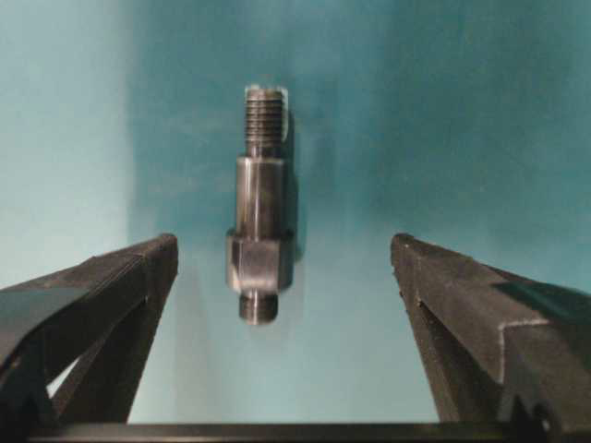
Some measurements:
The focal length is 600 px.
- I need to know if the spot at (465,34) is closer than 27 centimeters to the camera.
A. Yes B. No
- A. Yes
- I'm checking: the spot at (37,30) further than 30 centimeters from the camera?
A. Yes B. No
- B. No
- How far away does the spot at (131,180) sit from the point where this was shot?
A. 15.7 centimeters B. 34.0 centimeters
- A. 15.7 centimeters
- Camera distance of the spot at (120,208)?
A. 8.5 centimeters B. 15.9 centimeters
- B. 15.9 centimeters
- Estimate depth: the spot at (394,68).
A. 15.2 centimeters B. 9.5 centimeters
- A. 15.2 centimeters
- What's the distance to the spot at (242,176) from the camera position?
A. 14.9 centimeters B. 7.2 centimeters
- A. 14.9 centimeters
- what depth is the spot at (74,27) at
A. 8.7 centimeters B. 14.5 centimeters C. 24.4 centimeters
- B. 14.5 centimeters
